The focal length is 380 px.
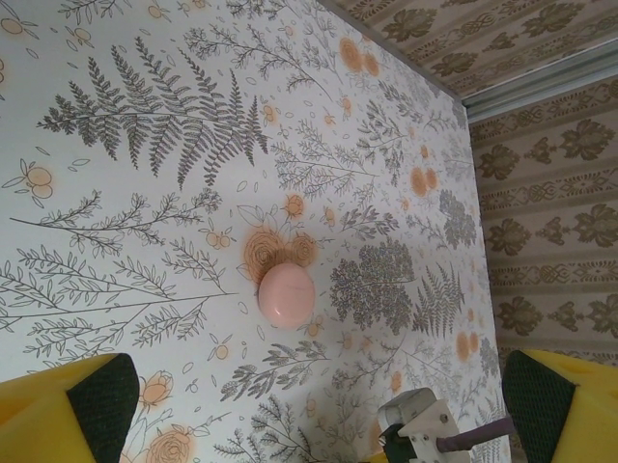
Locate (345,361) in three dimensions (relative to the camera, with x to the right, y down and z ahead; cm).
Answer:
(3.0, 11.8, 34.4)

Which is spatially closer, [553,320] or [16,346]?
[16,346]

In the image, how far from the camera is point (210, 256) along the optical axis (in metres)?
0.260

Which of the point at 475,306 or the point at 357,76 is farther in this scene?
the point at 475,306

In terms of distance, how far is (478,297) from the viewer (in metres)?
0.591

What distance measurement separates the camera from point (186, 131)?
0.854 ft

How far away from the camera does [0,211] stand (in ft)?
0.592

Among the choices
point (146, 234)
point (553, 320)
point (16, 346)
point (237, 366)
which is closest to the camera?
point (16, 346)

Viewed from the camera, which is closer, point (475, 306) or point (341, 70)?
point (341, 70)

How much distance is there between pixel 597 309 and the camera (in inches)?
23.00

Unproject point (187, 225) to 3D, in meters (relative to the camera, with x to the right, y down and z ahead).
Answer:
(-0.083, -0.005, 0.251)

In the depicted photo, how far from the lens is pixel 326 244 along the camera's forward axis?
348mm

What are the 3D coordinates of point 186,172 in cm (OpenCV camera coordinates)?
(-8.5, -4.1, 25.6)

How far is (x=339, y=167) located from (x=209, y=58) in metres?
0.157

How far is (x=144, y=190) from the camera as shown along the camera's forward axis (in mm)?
233

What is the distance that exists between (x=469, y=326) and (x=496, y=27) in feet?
1.399

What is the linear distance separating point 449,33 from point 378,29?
106mm

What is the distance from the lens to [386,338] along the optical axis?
0.397m

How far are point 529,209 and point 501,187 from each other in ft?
0.211

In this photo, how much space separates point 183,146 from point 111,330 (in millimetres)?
126

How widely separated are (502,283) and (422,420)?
52.8cm

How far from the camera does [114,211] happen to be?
0.716 feet

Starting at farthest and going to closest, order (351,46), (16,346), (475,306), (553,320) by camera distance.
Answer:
1. (553,320)
2. (475,306)
3. (351,46)
4. (16,346)
